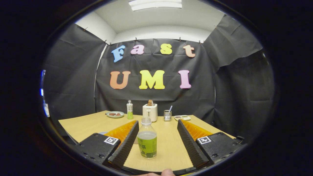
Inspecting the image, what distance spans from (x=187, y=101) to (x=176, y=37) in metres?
1.32

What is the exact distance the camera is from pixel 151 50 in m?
1.06

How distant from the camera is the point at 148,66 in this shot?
1026 mm

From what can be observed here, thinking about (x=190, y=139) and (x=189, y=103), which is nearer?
(x=190, y=139)

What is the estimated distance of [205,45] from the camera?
3.035 ft

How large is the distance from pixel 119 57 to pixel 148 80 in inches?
27.77

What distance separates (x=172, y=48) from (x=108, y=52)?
3.810ft

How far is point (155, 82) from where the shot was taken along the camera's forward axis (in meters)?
0.98

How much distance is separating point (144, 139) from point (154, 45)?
1.33m

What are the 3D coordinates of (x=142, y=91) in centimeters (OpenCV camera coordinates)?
(-20.3, 2.8, 96.9)

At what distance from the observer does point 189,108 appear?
89.1cm

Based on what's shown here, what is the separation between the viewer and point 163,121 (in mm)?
639

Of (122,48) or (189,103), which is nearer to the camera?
(189,103)

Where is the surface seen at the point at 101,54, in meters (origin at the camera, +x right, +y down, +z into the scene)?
(-1.104, -0.784, 1.066)

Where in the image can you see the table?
(80, 126)

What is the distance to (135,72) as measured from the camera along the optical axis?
40.05 inches

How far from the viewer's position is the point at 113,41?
4.221 ft

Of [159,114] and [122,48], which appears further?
[122,48]
